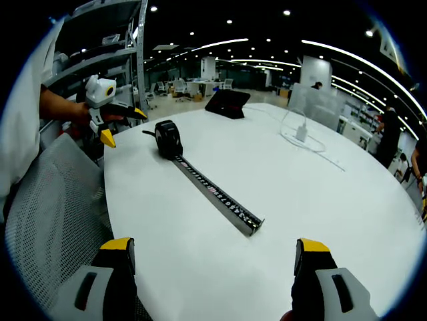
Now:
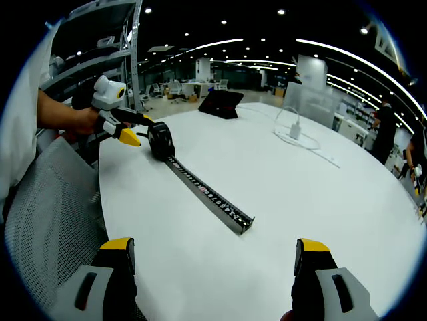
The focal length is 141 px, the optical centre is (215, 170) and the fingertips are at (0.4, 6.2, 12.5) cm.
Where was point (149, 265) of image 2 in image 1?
[150, 264]
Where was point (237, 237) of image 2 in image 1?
[245, 239]
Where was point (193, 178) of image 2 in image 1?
[201, 179]
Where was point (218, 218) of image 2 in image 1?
[227, 219]
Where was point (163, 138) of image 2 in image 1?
[171, 137]
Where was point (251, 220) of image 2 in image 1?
[260, 222]
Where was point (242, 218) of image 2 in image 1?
[252, 219]
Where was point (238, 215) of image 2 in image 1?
[248, 216]
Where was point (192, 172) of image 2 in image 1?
[200, 172]
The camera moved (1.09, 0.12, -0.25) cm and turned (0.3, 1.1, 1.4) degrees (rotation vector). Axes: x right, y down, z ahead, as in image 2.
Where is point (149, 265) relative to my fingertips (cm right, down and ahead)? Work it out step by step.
Same point in image 1: (150, 264)
Lens distortion: too large to triangulate
Depth ≈ 13.9 cm
Right of the camera ≈ -8.6 cm
Down from the camera ≈ 12.4 cm
Offset = (right, down, depth) - fingertips = (-8.6, 12.4, 13.9) - (0.4, 6.2, 12.5) = (-9.0, 6.2, 1.4) cm
Between the fingers? no
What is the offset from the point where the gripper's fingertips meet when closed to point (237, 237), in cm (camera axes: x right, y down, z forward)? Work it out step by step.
Same point in image 1: (245, 239)
Lens distortion: small
Without the rotation = (245, 239) rotated by (-0.3, -1.1, -1.4) degrees = (244, 239)
Disparity in x = 244 - 237 = 7 px, too small to triangulate
Depth ≈ 18.2 cm
Right of the camera ≈ 3.1 cm
Down from the camera ≈ 9.4 cm
Offset = (right, down, depth) - fingertips = (3.1, 9.4, 18.2) - (0.4, 6.2, 12.5) = (2.7, 3.2, 5.7) cm
Between the fingers? no
